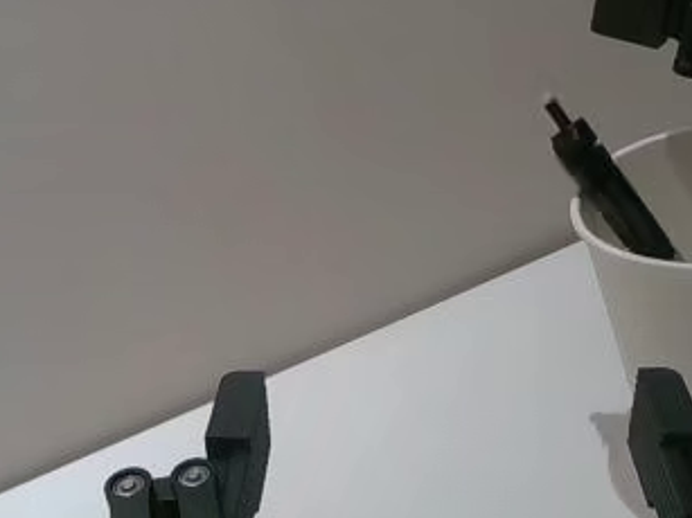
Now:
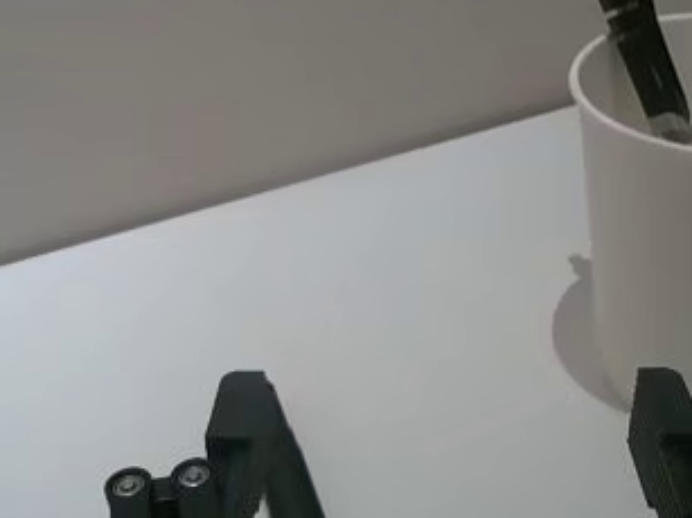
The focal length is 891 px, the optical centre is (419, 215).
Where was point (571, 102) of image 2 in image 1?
[577, 238]
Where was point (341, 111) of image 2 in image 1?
[355, 276]
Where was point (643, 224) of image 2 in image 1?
[665, 350]
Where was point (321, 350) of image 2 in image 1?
out of view
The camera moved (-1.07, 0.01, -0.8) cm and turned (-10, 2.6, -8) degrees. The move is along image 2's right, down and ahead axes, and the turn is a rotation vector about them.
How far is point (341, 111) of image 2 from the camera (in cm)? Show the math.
In image 1: (355, 276)
Lens distortion: small
With the camera's turn undone = (355, 276) rotated by (10, -2.6, 8) degrees = (317, 108)
Shift in x = 317 - 341 = -24 px
Pixels from centre = 317 - 419 = -102 px
Depth = (focal length × move right - pixels from centre × move ahead) / shift = (891 × (-1.07) - (-102) × (-0.8)) / (-24) = (-953.37 - 81.6) / (-24) = -1034.97 / (-24) = 43.1 cm
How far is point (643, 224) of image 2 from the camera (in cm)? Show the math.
In image 1: (665, 350)
Lens distortion: small
With the camera's turn undone = (665, 350) rotated by (10, -2.6, 8) degrees = (609, 223)
Shift in x = 609 - 643 = -34 px
Pixels from centre = 609 - 419 = 190 px
Depth = (focal length × move right - pixels from centre × move ahead) / shift = (891 × (-1.07) - 190 × (-0.8)) / (-34) = (-953.37 - (-152)) / (-34) = -801.37 / (-34) = 23.6 cm
